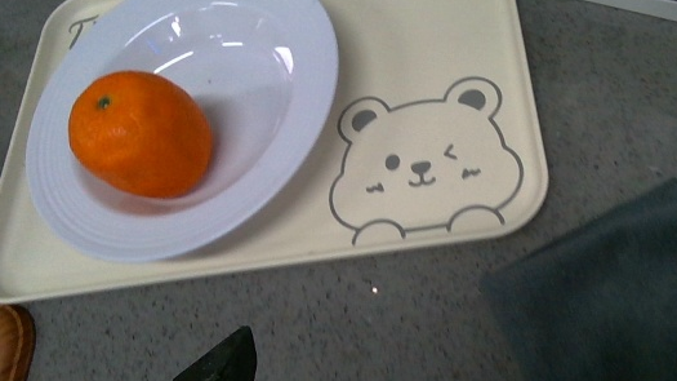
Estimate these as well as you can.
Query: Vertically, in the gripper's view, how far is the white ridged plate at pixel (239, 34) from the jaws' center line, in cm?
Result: Up by 0.4 centimeters.
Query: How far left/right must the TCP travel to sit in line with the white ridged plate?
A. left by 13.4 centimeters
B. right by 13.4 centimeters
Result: A
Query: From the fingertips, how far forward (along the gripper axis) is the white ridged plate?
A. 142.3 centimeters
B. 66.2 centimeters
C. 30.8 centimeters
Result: C
